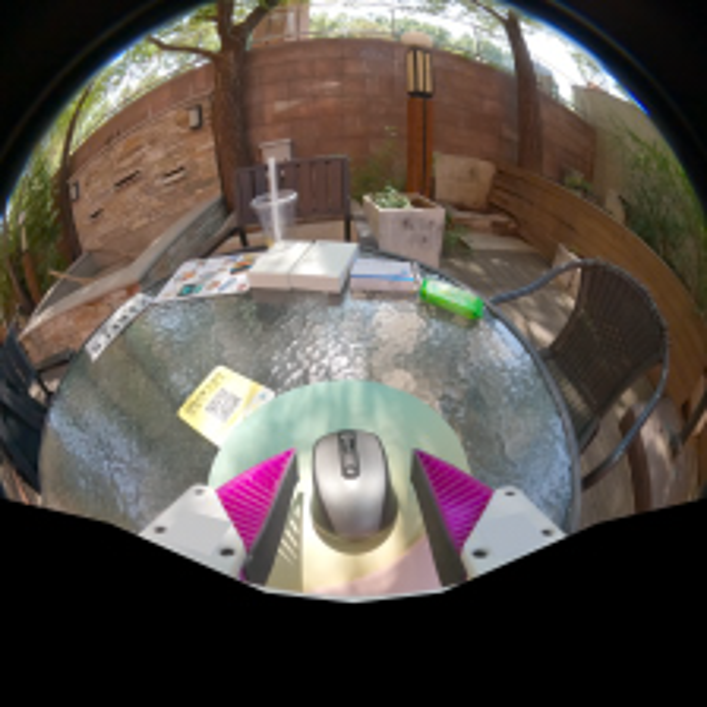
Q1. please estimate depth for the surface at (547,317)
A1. 1.53 m

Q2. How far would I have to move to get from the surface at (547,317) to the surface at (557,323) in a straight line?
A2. 0.08 m

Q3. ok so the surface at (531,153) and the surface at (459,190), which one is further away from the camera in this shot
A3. the surface at (459,190)

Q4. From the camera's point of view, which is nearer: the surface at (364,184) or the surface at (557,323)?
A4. the surface at (557,323)

